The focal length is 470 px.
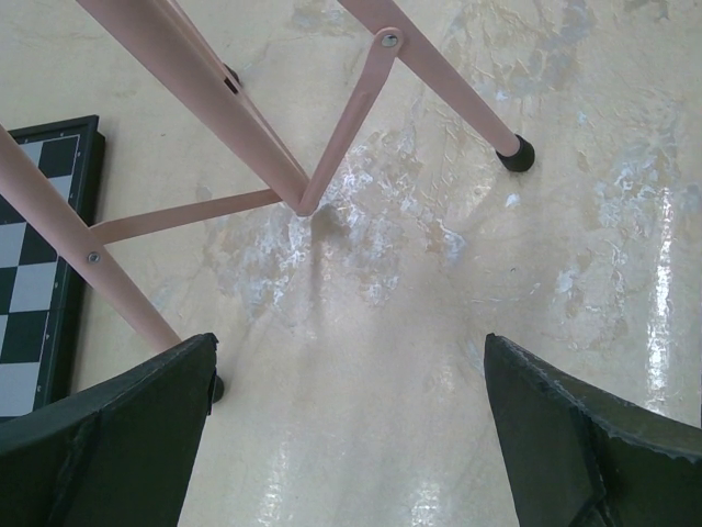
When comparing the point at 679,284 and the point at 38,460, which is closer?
the point at 38,460

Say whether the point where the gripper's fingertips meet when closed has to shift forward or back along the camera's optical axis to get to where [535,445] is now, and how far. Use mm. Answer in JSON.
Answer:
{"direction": "back", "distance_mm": 48}

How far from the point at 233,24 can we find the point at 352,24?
10.7cm

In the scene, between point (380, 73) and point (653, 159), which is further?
point (653, 159)

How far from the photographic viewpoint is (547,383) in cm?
9.7

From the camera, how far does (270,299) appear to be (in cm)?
32.2

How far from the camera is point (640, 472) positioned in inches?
2.44

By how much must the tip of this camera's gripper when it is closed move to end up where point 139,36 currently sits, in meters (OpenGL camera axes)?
(-0.072, 0.104, -0.017)

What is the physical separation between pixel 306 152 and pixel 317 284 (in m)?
0.101

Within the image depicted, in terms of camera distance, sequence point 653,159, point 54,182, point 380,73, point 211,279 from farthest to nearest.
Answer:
point 54,182 > point 211,279 > point 653,159 > point 380,73

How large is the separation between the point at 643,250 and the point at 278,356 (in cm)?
23.2

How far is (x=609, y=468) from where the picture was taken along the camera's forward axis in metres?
0.070

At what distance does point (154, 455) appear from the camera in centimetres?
10.6

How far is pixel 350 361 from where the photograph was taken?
295mm

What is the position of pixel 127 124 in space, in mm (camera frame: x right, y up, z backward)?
(-187, 116, -403)

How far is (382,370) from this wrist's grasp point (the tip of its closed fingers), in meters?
0.147

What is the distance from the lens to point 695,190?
26.4 cm

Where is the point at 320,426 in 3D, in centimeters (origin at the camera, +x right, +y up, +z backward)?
(-1.8, -10.0, -28.9)

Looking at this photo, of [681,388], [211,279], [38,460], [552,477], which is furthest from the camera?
[211,279]

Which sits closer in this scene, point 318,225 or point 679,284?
point 679,284

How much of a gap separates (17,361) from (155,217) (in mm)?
207

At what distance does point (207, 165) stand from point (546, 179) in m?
0.247

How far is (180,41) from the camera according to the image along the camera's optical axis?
0.175 meters

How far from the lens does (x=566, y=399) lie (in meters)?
0.089

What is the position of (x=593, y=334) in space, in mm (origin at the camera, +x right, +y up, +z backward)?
(138, -40, -259)

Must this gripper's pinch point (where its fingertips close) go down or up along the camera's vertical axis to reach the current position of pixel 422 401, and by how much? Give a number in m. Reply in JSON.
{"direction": "down", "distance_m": 0.056}

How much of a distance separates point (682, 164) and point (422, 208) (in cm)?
15.7
